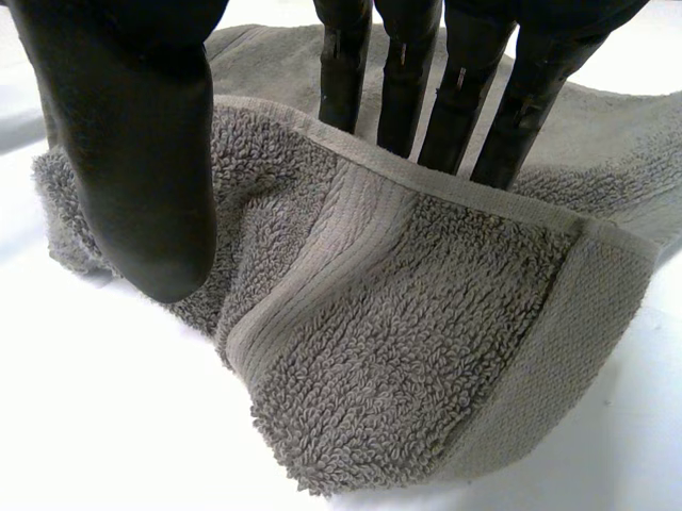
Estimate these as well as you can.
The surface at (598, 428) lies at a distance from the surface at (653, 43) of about 45.5 centimetres.
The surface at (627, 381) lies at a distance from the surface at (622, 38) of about 43.7 centimetres.
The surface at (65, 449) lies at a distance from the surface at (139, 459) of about 4.2 centimetres.
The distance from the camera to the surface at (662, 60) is 43.2 centimetres.
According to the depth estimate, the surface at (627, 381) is 21.7 centimetres from the camera.
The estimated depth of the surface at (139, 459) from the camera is 21.6 centimetres.
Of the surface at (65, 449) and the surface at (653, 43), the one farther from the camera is the surface at (653, 43).
